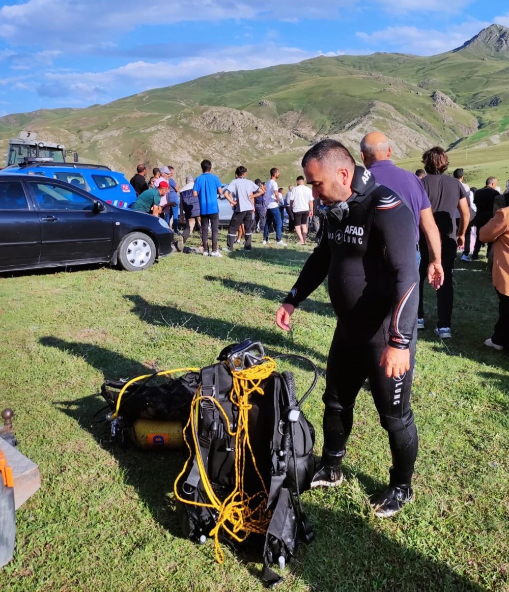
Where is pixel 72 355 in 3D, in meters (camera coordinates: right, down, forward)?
(-1.86, 0.61, 5.04)

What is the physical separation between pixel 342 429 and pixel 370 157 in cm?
229

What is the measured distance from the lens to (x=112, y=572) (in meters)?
2.46

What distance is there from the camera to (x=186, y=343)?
213 inches

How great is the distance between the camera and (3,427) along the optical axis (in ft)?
10.2

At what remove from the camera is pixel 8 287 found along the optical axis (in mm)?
7477

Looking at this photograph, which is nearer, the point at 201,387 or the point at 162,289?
the point at 201,387

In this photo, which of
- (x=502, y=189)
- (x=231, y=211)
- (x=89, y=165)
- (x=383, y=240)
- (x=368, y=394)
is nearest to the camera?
(x=383, y=240)

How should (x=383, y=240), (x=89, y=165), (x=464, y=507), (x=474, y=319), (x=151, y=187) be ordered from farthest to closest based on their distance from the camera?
(x=89, y=165) → (x=151, y=187) → (x=474, y=319) → (x=464, y=507) → (x=383, y=240)

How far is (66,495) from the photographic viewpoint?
299 cm

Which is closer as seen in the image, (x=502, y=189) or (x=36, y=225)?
(x=36, y=225)

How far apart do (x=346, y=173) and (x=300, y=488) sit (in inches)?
68.0

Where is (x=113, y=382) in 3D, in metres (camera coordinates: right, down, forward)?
(-1.06, 0.65, 3.71)

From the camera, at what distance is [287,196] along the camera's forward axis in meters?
17.0

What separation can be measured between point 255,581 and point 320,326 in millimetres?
4076

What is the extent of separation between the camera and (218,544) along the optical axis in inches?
101

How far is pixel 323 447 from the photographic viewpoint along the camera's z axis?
3.15m

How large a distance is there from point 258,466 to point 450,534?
3.74 ft

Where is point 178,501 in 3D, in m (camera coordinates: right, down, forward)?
(-0.41, 1.11, 2.66)

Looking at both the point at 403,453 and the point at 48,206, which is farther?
the point at 48,206

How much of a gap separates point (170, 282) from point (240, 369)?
5.66m

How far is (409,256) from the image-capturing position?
2402mm

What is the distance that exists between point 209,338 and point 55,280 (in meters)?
3.71
